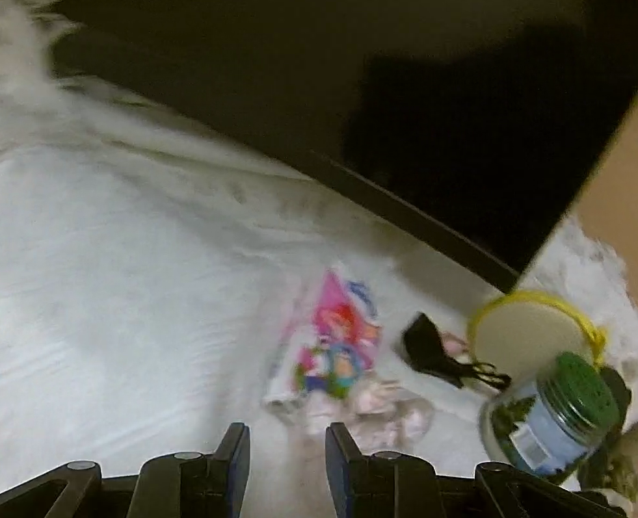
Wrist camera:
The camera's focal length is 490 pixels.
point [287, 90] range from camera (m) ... 0.28
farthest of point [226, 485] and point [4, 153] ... point [4, 153]
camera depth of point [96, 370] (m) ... 0.18
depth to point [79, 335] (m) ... 0.19
